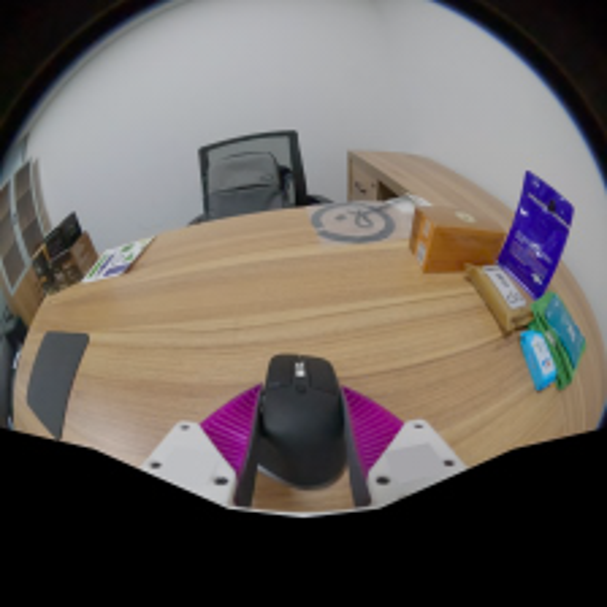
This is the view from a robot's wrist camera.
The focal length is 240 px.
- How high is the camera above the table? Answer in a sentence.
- The camera is at 20.4 cm.
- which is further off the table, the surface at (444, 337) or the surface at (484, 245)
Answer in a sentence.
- The surface at (484, 245) is higher.
